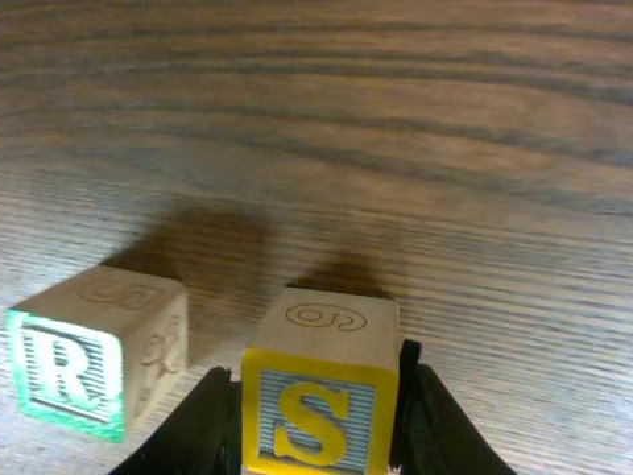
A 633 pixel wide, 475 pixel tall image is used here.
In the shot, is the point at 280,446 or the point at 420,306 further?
the point at 420,306

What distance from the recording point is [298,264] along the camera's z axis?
0.359 feet

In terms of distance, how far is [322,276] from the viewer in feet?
0.357

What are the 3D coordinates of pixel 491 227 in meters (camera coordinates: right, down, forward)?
(0.039, -0.002, 0.098)

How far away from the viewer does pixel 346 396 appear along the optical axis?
0.080 m

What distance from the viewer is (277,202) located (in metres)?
0.106

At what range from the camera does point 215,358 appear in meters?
0.122

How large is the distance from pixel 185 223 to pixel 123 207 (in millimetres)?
19

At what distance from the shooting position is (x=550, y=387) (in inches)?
4.14

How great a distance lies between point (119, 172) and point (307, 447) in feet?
0.274

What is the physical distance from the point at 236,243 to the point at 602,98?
86mm

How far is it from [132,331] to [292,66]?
2.77 inches

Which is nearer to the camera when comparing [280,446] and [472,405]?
[280,446]

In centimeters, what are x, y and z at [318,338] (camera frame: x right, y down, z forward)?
(0.0, 2.1, 8.7)

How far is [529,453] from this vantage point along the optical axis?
0.111 m

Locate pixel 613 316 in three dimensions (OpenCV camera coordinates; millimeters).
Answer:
(66, 17, 98)

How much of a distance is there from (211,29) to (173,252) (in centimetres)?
5.7

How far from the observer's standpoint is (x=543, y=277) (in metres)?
0.098

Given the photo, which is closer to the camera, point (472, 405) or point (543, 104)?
point (543, 104)

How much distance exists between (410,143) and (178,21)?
6.1cm

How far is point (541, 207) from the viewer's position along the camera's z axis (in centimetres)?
9.5
